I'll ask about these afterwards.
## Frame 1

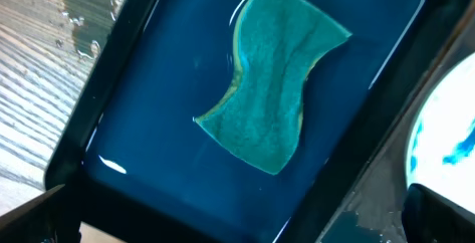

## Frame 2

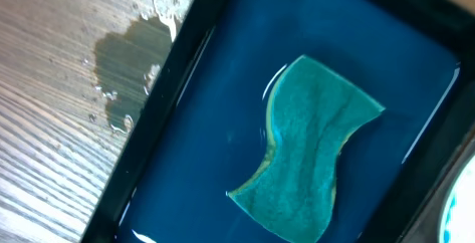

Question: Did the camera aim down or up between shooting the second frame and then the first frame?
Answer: Down.

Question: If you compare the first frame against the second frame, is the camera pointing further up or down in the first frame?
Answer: Down.

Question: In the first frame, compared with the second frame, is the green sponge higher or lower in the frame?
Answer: Higher.

